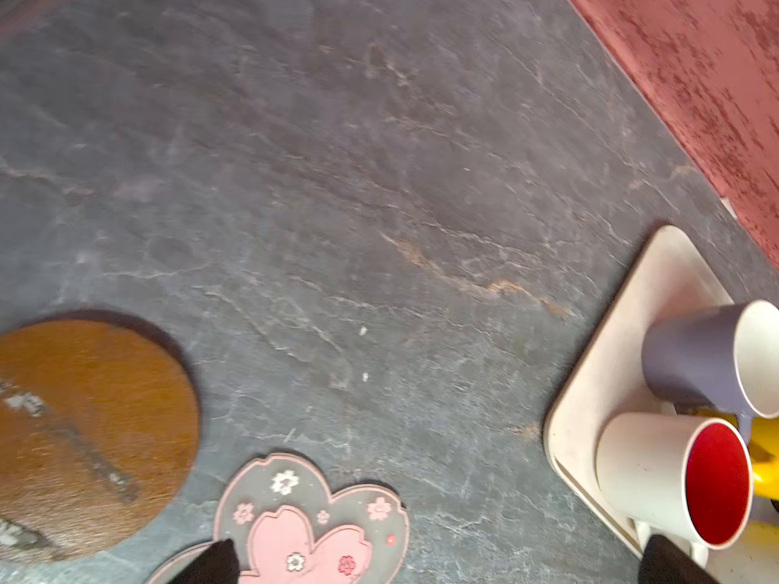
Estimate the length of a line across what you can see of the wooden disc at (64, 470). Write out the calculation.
Real size ≈ 10.8 cm
Edge pixels: (15, 331), (94, 552)
Size in pixels = √((94 − 15)² + (552 − 331)²) = 235 px
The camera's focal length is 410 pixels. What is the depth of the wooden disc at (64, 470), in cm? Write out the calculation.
Depth = focal length × real size / size in pixels = 410 × 10.8 / 235 = 18.8 cm
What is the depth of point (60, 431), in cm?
20.0
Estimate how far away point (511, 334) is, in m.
0.332
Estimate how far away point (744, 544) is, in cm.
35.3
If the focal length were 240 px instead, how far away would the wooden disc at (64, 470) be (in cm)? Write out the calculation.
Depth = focal length × real size / size in pixels = 240 × 10.8 / 235 = 11.0 cm
